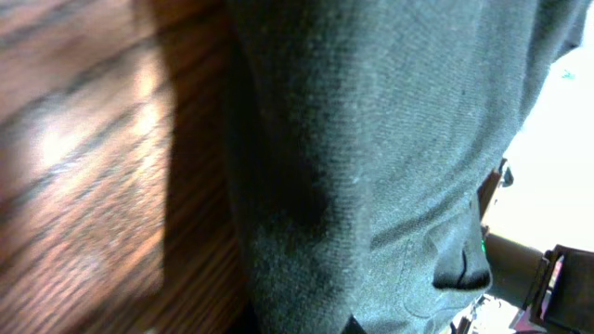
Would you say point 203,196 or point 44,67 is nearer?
point 44,67

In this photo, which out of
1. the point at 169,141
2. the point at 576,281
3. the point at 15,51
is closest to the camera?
the point at 15,51

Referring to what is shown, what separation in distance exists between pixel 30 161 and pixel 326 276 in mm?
58

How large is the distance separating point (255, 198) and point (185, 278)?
0.101ft

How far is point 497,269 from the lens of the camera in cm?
28.7

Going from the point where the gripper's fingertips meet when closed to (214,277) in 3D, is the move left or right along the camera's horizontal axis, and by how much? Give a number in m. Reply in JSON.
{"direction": "left", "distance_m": 0.023}

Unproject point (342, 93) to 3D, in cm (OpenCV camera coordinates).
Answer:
(0.8, -1.4, 5.6)

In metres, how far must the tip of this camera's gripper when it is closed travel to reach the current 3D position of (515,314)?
0.289

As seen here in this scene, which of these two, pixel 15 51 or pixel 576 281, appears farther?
pixel 576 281

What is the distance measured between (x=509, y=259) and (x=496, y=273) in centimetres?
1.9

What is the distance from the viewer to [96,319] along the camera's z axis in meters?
0.064

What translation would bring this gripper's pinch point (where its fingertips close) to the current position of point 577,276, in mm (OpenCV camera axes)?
(238, 58, 158)

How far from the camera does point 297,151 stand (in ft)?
0.202

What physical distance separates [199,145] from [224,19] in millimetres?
28

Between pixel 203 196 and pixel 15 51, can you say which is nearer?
pixel 15 51

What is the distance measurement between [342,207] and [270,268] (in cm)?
2.1

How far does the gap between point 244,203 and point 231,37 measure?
3.7cm

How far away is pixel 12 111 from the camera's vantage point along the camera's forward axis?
44 millimetres

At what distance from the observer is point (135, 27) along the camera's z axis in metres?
0.053

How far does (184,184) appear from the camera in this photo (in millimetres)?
69

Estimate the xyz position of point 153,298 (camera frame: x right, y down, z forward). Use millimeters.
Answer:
(-35, 32, 73)

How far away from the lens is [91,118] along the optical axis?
0.052m

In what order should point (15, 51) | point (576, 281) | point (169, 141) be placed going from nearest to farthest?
1. point (15, 51)
2. point (169, 141)
3. point (576, 281)

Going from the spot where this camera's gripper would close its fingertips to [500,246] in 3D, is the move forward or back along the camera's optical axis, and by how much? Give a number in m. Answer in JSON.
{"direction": "forward", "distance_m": 0.204}

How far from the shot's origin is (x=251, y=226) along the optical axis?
6.9cm

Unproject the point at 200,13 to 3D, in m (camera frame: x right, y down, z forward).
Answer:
(-0.020, -0.031, 0.060)

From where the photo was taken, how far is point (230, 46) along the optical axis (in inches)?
2.64
